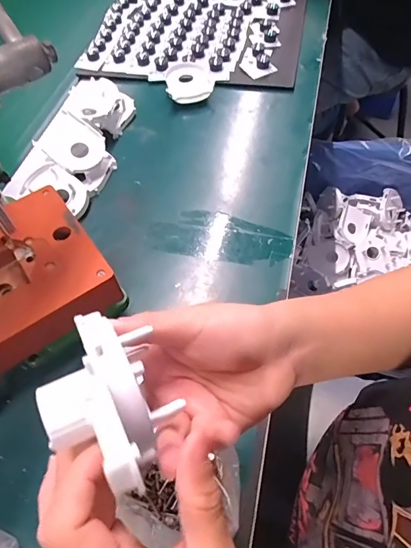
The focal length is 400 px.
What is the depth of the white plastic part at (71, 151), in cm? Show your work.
Opposite edges: (50, 123), (110, 175)
Real span ≈ 10.4 cm
Apparent span = √((110 − 50)² + (175 − 123)²) = 79 px
Distance = focal length × real span / apparent span = 400 × 10.4 / 79 = 52.7 cm
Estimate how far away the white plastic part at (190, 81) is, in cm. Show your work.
Opposite edges: (165, 83), (214, 83)
Real span ≈ 7.6 cm
Apparent span = 214 − 165 = 49 px
Distance = focal length × real span / apparent span = 400 × 7.6 / 49 = 62.0 cm
